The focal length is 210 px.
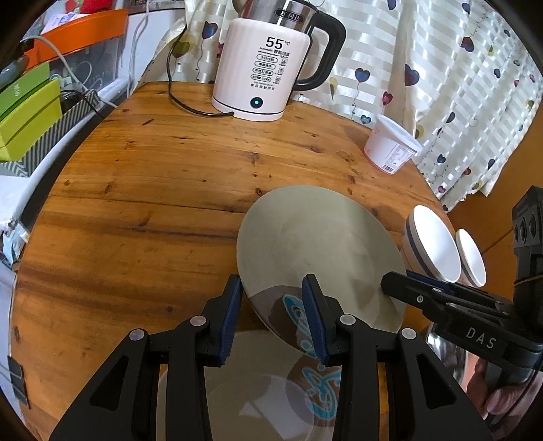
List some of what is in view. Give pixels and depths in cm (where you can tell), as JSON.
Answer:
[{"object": "white striped bowl", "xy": [431, 251]}, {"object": "tabletop", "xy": [153, 204], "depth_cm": 18.5}, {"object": "smaller striped bowl", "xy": [470, 258]}, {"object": "grey-green plate", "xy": [316, 244], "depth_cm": 16.1}]

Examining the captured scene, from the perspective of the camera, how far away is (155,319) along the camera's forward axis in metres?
0.131

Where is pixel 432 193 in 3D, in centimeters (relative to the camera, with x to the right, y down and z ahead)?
(44.4, -9.3, 43.5)

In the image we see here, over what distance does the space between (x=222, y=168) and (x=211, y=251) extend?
4.32 inches

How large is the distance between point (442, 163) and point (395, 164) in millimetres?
675

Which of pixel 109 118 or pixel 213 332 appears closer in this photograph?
pixel 213 332

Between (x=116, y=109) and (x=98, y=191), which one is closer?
(x=98, y=191)

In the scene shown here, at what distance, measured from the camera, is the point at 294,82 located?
32.4 cm

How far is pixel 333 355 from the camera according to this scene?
6.3 cm

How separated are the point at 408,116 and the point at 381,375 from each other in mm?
633

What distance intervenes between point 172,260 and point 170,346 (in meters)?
0.113

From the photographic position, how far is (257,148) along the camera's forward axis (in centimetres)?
28.1

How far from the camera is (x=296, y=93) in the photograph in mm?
441

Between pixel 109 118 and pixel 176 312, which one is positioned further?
pixel 109 118

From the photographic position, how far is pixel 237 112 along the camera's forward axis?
314 mm

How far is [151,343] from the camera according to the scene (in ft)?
0.211

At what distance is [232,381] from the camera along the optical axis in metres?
0.108

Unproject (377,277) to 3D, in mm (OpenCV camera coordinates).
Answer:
(93, 43, 158)
